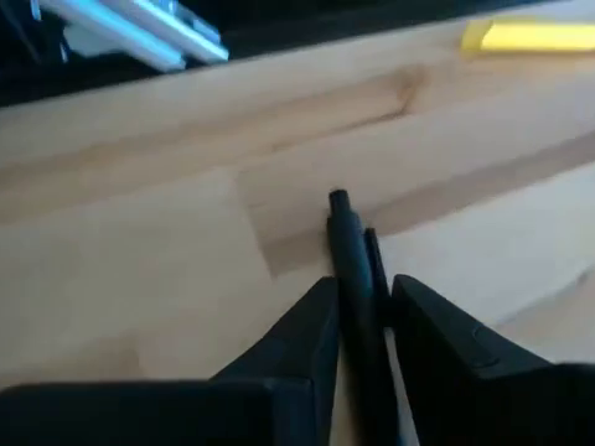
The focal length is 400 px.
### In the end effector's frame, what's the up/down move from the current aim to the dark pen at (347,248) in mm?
Up by 17 millimeters

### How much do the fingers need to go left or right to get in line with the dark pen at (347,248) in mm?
Left by 5 millimeters

